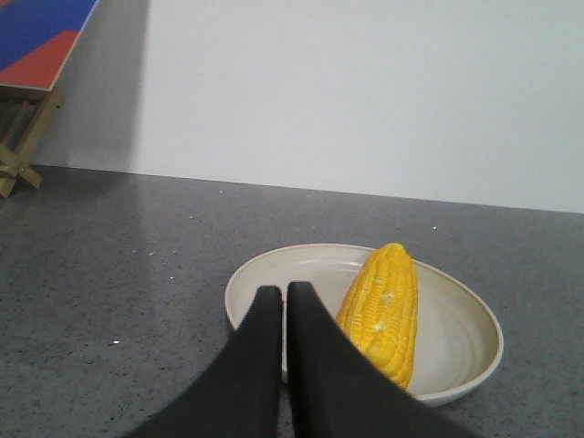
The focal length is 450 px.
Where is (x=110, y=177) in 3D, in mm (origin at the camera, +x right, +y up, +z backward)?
(-264, 37, -691)

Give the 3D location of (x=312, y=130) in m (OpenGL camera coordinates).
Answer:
(0.046, 0.111, -0.702)

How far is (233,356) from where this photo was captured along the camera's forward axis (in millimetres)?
81

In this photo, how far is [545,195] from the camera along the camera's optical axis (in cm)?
69.3

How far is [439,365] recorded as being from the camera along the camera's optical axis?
0.326 metres

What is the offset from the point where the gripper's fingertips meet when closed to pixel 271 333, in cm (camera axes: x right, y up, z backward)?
(-0.3, 0.4, 3.1)

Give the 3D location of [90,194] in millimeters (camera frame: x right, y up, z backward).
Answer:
(-265, 10, -622)

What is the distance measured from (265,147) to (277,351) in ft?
2.070

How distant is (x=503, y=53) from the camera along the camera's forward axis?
63.9 centimetres

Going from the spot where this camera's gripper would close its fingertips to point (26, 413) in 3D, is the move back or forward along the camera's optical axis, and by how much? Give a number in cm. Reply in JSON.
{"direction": "forward", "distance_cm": 14.0}

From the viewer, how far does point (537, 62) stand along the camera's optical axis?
0.641m

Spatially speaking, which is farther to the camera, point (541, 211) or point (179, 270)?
point (541, 211)

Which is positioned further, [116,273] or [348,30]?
[348,30]

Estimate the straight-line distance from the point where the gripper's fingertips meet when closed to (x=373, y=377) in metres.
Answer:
0.049

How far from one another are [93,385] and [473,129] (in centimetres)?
60.0

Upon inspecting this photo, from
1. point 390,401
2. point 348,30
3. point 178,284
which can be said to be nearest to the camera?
point 390,401

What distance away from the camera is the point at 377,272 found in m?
0.363

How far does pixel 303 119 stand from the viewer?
69.4 cm

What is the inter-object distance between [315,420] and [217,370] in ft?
0.069

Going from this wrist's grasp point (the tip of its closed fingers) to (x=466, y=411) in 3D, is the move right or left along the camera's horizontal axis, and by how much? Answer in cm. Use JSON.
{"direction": "right", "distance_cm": 11.8}

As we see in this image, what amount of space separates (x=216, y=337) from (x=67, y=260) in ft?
0.627

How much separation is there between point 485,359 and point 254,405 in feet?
0.973

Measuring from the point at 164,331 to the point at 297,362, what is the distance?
282mm

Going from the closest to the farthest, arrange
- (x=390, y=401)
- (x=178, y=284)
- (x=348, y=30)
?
(x=390, y=401)
(x=178, y=284)
(x=348, y=30)

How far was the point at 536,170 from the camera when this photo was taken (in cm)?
70.2

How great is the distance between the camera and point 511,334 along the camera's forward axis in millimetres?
377

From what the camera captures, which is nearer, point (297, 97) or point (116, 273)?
point (116, 273)
